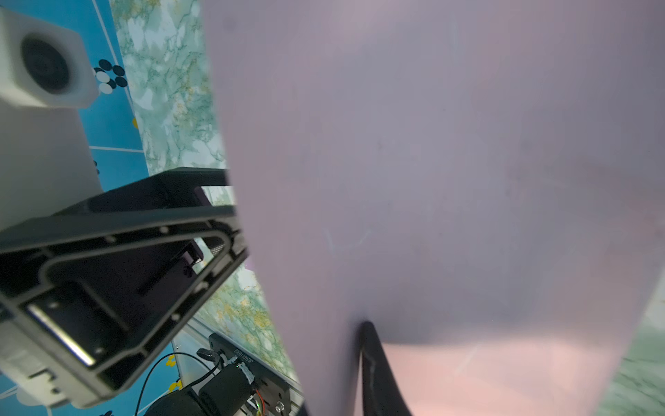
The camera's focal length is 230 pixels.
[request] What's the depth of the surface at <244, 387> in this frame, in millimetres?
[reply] Roughly 372 mm
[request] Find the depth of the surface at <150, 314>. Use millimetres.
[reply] Roughly 100 mm
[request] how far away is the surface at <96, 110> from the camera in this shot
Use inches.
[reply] Roughly 16.7 in
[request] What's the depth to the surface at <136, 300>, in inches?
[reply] Roughly 3.9 in
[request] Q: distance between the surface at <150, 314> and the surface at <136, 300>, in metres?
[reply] Roughly 0.008 m
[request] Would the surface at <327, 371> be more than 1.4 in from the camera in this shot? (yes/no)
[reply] Yes
